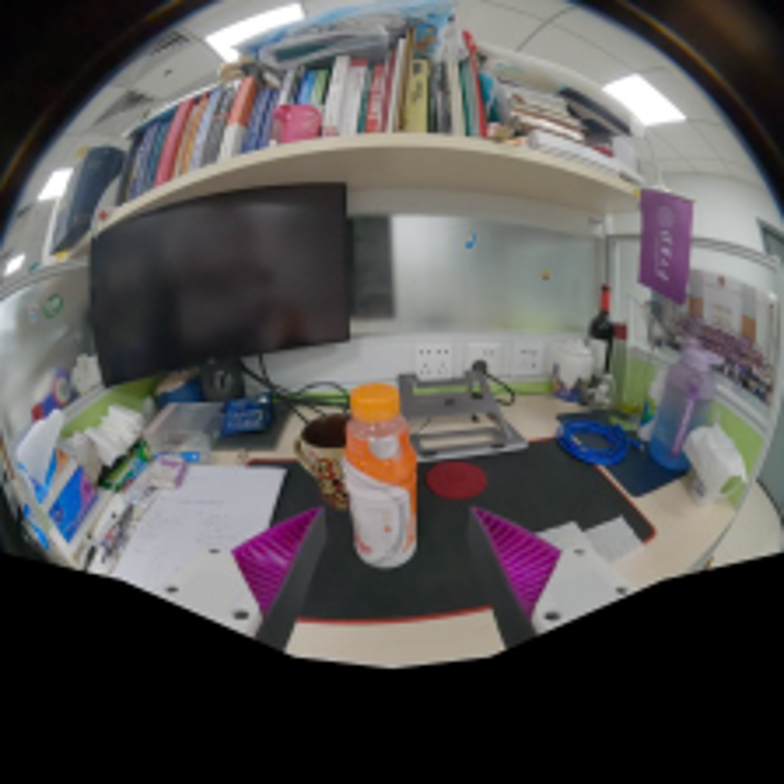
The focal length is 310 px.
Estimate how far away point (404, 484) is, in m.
0.24
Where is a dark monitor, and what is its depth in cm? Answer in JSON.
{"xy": [243, 274], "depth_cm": 47.4}
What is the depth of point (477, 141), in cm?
31.9
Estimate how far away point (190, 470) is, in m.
0.42
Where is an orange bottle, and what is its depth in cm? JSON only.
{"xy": [379, 463], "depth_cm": 23.0}
